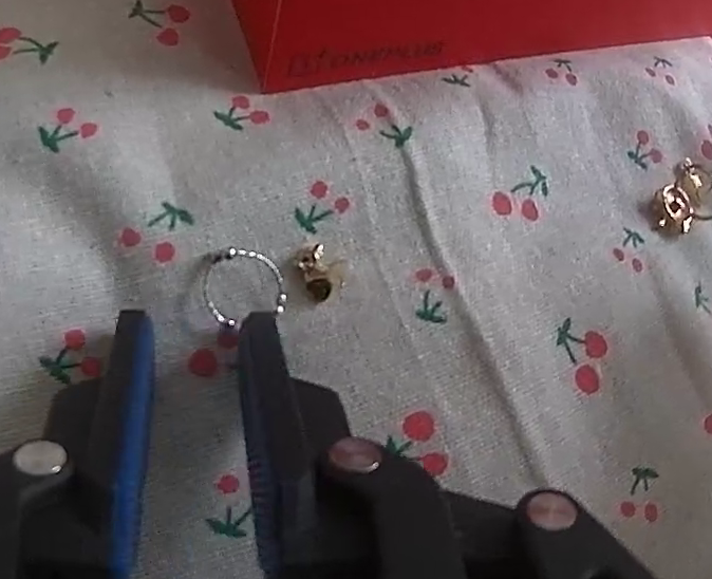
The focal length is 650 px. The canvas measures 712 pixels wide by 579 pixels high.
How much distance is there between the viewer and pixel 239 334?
115mm

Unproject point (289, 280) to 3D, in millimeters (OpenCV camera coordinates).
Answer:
(-13, -2, 129)

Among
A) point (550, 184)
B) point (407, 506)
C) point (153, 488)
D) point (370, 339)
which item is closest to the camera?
point (407, 506)

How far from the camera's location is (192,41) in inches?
5.55

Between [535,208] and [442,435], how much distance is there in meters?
0.059

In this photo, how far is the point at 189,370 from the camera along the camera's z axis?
11.9cm

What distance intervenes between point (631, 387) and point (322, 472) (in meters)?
0.091

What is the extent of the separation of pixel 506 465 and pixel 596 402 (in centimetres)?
2.7

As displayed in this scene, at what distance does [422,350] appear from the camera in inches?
5.22

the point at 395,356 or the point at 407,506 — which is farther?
the point at 395,356

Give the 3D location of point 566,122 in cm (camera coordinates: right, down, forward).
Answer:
(5.8, -4.1, 16.4)

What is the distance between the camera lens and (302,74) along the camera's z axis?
142 millimetres

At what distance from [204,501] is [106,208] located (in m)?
0.061

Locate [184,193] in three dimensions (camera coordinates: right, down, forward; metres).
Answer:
(-0.035, -0.019, 0.128)

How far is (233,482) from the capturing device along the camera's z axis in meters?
0.114

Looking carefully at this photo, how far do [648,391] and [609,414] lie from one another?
14 millimetres

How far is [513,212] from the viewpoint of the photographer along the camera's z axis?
5.93 inches

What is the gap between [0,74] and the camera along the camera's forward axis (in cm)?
12.3

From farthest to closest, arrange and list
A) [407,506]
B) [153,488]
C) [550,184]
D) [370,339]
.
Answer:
[550,184] > [370,339] > [153,488] > [407,506]

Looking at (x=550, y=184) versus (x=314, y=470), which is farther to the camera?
(x=550, y=184)

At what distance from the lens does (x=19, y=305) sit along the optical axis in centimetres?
11.2

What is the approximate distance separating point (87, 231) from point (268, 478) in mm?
67

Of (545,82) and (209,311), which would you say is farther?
(545,82)
